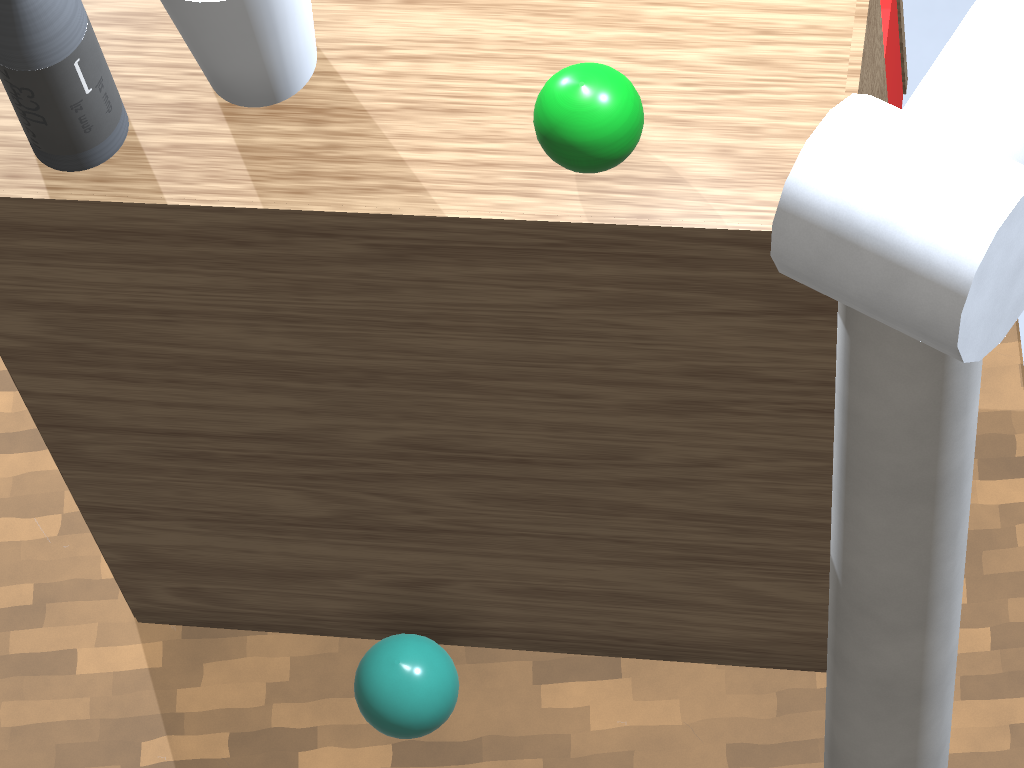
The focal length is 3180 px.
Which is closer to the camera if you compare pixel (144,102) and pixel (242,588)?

pixel (144,102)

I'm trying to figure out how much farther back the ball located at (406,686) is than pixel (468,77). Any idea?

29 cm

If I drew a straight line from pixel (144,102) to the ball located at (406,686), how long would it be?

45 cm

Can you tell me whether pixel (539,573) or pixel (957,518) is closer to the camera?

pixel (957,518)

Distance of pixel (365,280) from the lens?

171 cm

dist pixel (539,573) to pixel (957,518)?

50 cm

